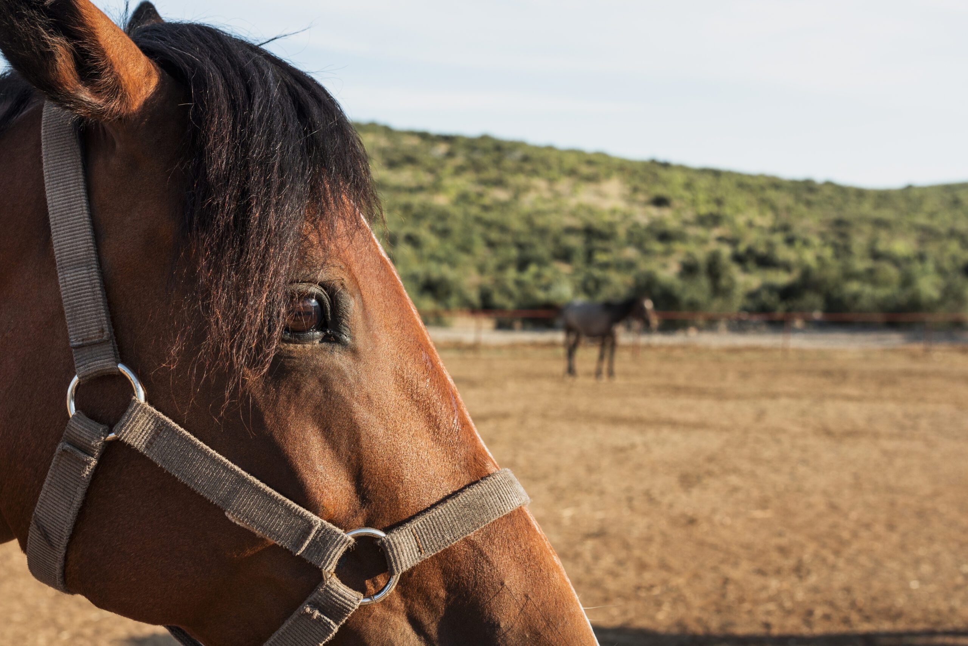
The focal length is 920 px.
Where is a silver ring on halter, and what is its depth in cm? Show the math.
Pixel: (121, 370)
Endpoints: (67, 403), (140, 383)
Apparent size = √((140 - 67)² + (403 - 383)²) = 76 px
Real size ≈ 5.3 cm
Depth = focal length × real size / apparent size = 920 × 5.3 / 76 = 64.2 cm
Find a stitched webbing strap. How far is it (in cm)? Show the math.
Pixel: (75, 246)
Endpoints: (50, 103), (97, 374)
Apparent size = √((97 - 50)² + (374 - 103)²) = 275 px
Real size ≈ 19.4 cm
Depth = focal length × real size / apparent size = 920 × 19.4 / 275 = 64.9 cm
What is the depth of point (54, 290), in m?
0.659
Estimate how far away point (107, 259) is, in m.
0.657
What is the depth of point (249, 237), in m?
0.648
